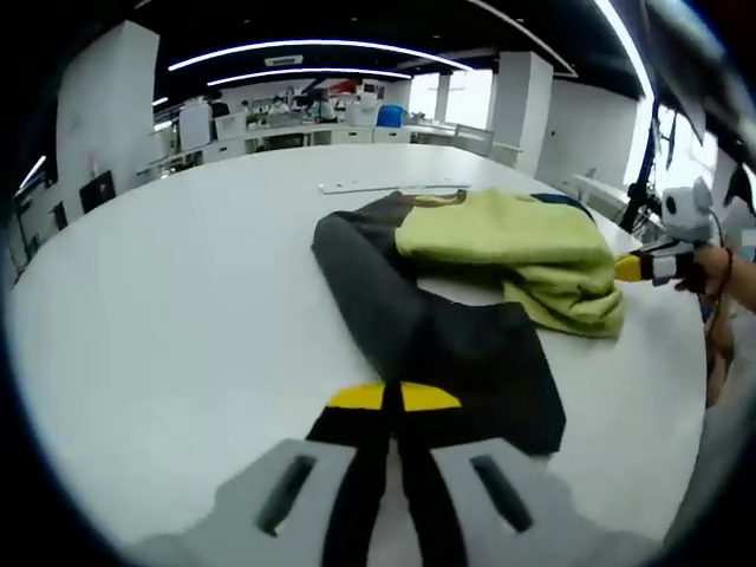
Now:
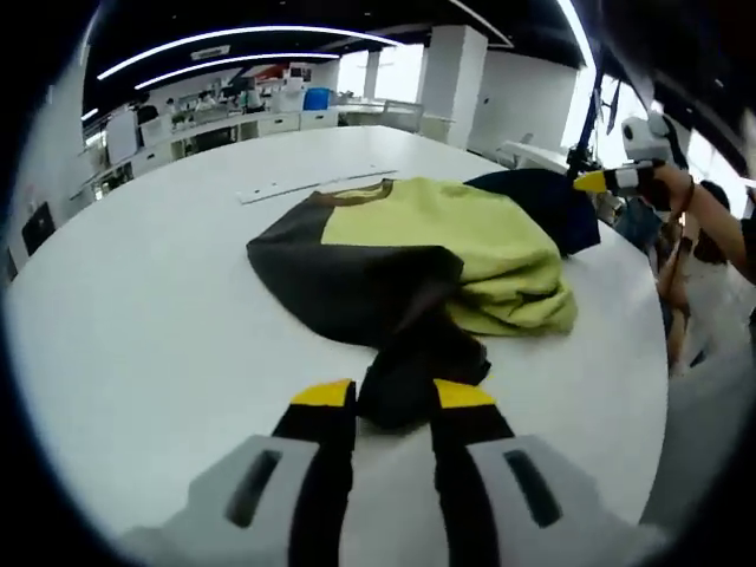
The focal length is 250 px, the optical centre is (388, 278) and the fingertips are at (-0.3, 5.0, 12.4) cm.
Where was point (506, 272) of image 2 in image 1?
[567, 262]
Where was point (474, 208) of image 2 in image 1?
[542, 217]
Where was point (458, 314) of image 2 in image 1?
[521, 301]
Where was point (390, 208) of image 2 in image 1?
[464, 211]
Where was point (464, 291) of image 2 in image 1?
[528, 278]
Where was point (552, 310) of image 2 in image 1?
[607, 307]
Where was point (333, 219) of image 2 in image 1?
[411, 215]
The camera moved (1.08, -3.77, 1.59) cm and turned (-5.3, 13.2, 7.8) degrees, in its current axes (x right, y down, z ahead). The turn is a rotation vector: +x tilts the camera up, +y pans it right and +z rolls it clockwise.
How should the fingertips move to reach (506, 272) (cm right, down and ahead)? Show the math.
Match in image 1: (567, 262)
Lens distortion: too large to triangulate
Estimated depth: about 18.0 cm
Right of the camera: about 9.2 cm
Down from the camera: about -0.5 cm
From the fingertips = (right, down, depth) - fingertips = (9.2, -0.5, 18.0) - (-0.3, 5.0, 12.4) = (9.5, -5.5, 5.6) cm
Between the fingers? no
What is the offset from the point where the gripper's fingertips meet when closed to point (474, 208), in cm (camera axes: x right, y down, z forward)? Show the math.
Match in image 1: (542, 217)
Lens distortion: too large to triangulate
Estimated depth: about 25.0 cm
Right of the camera: about 9.2 cm
Down from the camera: about -7.5 cm
From the fingertips = (right, down, depth) - fingertips = (9.2, -7.5, 25.0) - (-0.3, 5.0, 12.4) = (9.5, -12.5, 12.6) cm
Between the fingers? no
